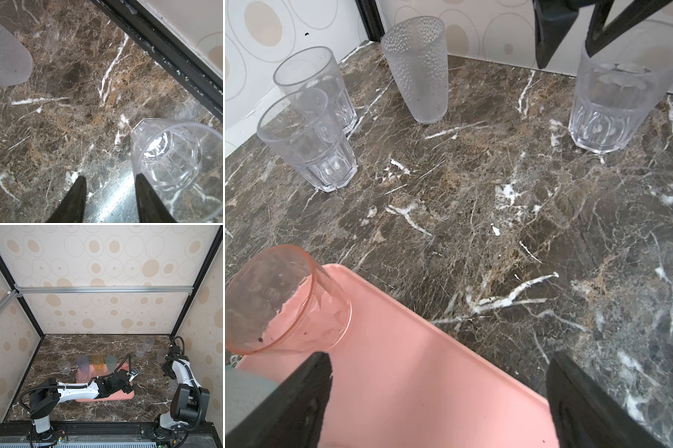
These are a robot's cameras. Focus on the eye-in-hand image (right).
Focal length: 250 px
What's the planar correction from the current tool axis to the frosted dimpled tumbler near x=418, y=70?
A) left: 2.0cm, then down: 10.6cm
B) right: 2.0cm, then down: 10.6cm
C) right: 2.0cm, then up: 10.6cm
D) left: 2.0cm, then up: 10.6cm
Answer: D)
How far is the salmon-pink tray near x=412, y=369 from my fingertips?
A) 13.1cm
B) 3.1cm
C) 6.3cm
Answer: A)
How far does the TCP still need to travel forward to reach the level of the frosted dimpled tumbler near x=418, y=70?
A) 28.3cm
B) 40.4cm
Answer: A)
